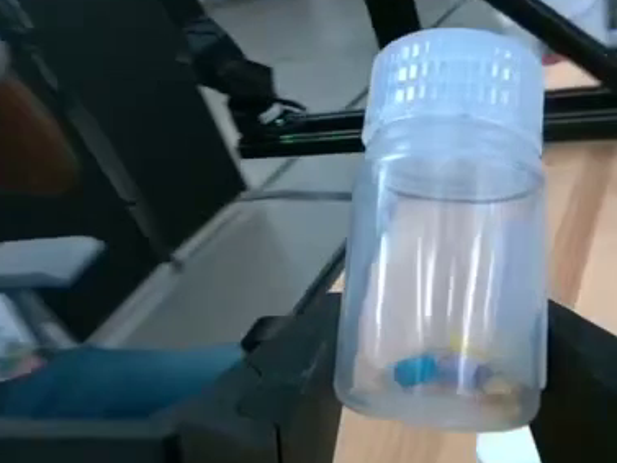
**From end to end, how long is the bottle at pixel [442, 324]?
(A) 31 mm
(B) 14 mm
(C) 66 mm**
(C)

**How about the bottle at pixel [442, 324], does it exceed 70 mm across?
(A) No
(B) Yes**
(A)

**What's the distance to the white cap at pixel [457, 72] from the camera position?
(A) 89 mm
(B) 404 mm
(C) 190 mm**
(A)

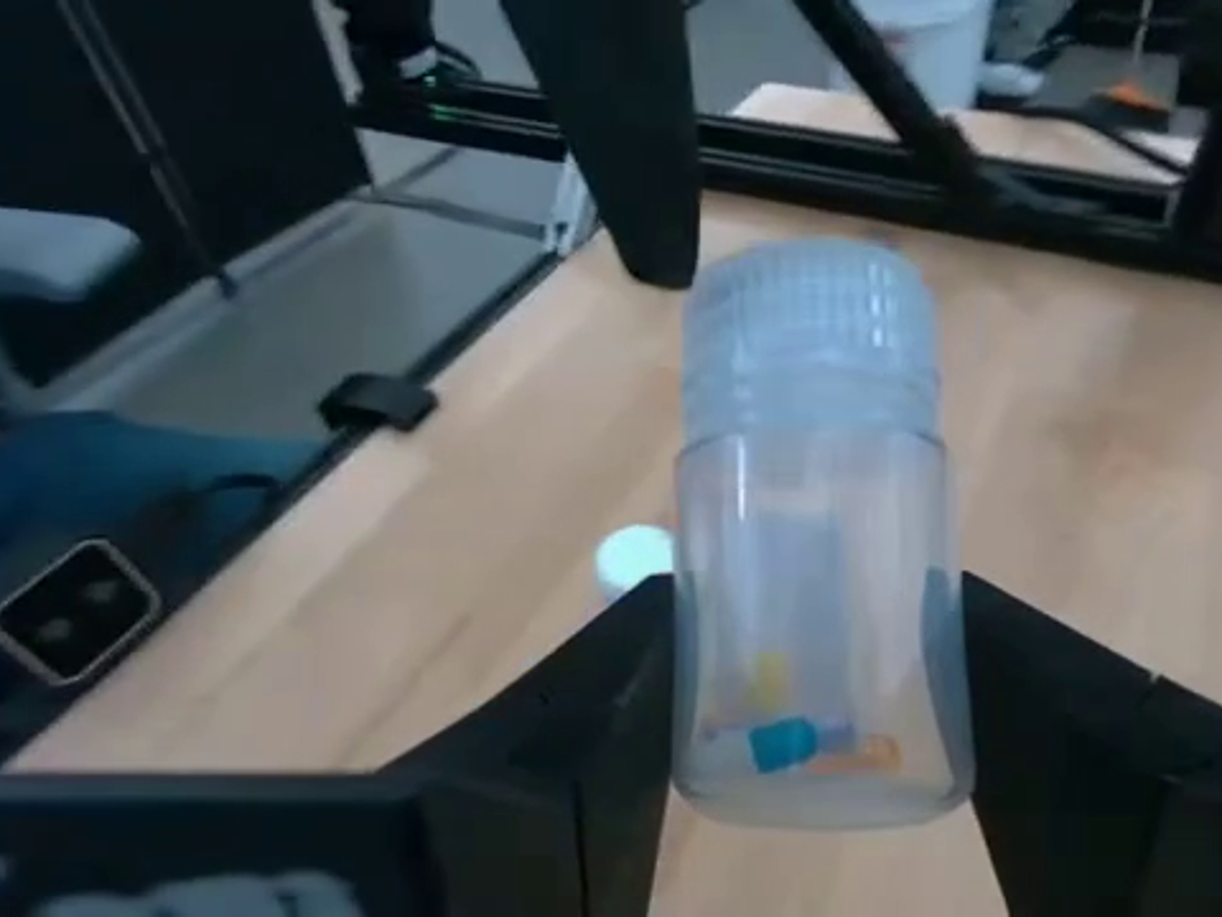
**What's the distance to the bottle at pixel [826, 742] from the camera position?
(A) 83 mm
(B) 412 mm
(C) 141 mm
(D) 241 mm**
(A)

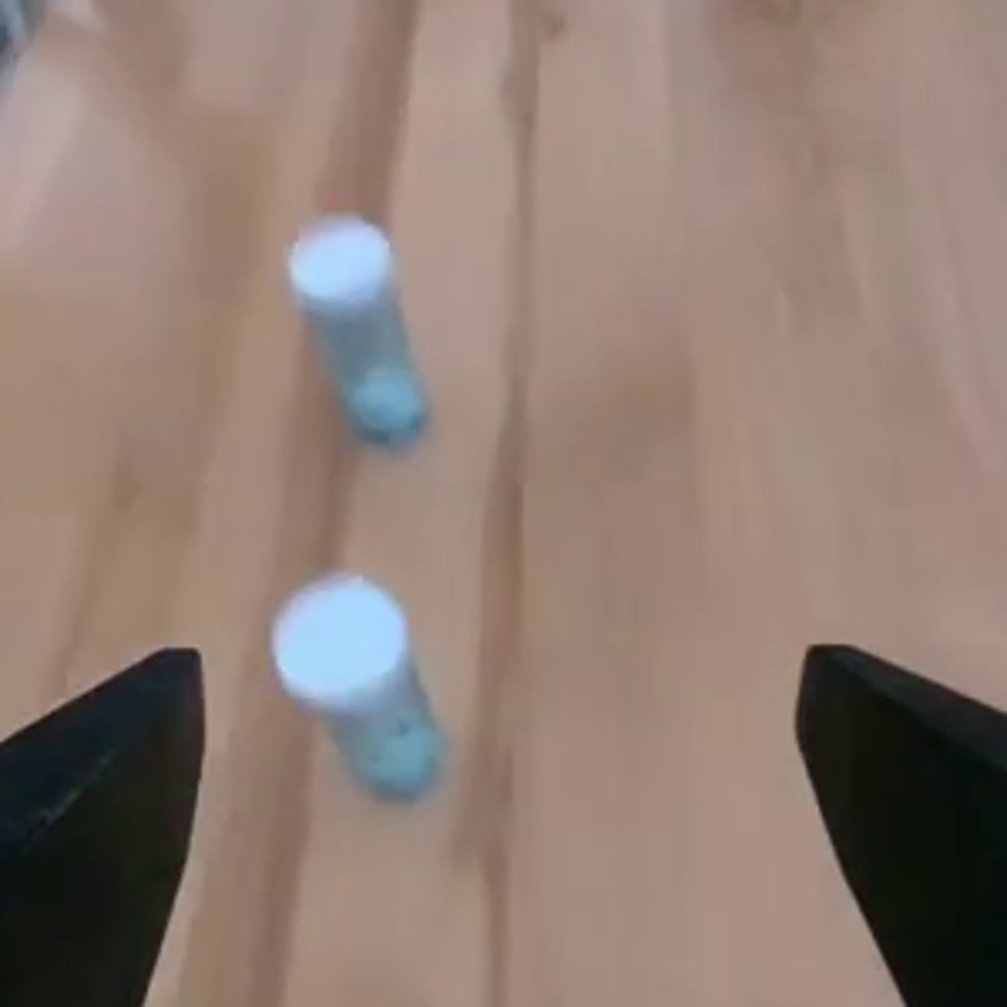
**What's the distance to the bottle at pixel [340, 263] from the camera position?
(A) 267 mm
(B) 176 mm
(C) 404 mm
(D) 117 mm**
(A)

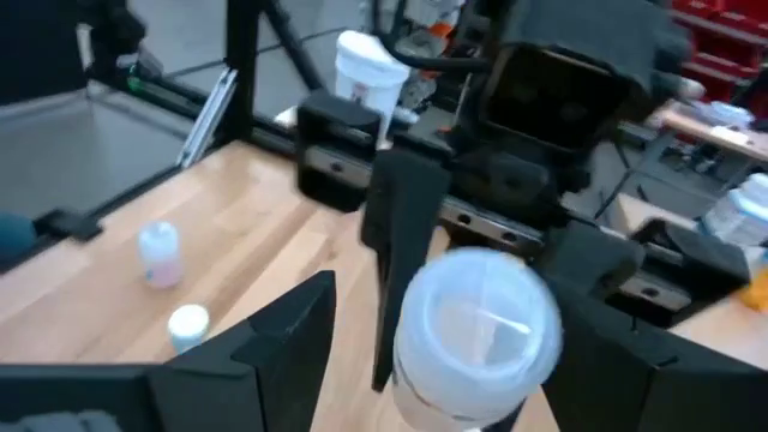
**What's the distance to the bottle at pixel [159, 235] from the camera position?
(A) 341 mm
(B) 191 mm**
(A)

